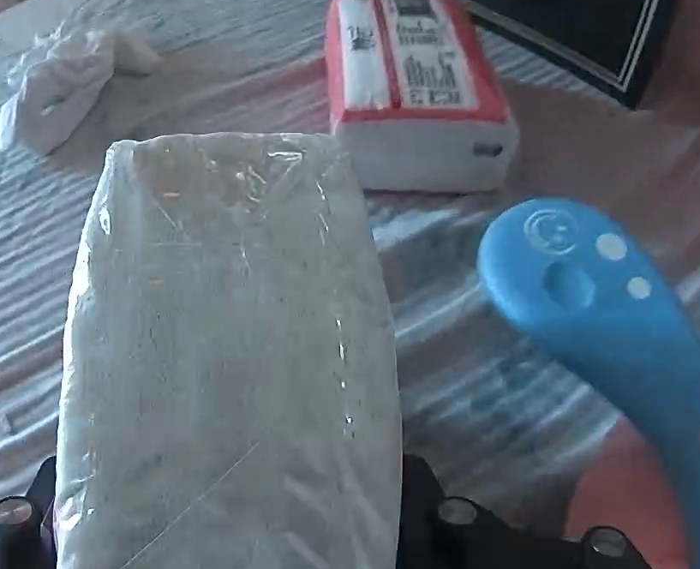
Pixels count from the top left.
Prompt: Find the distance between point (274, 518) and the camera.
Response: 7.1 centimeters

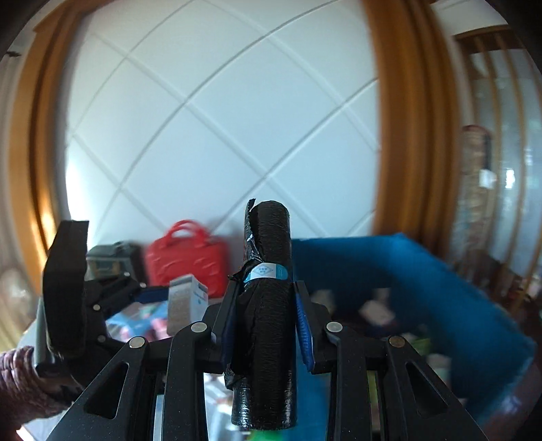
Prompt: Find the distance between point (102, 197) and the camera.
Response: 70.5 centimeters

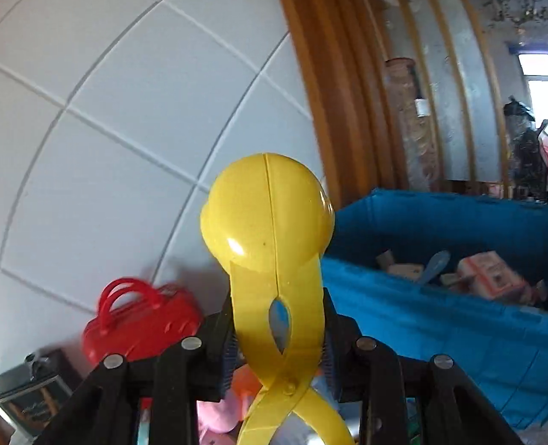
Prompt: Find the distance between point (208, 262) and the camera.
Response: 72.4 centimeters

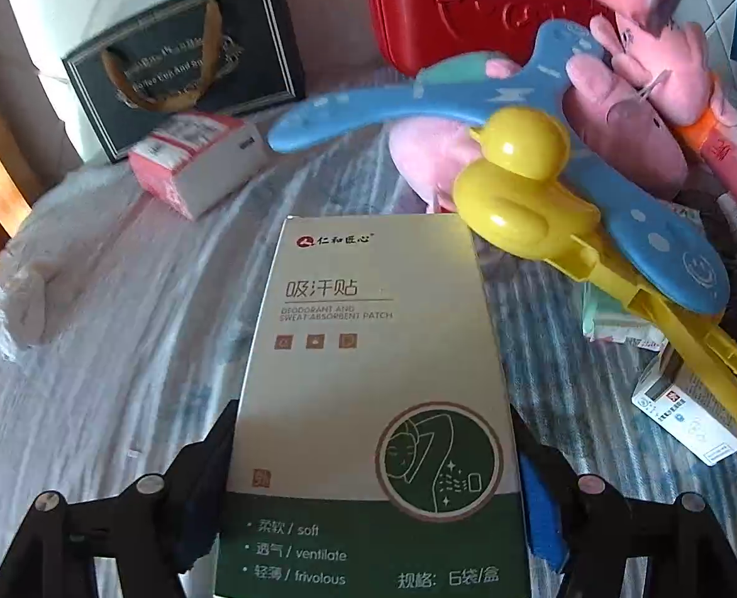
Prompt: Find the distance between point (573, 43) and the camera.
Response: 21.1 centimeters

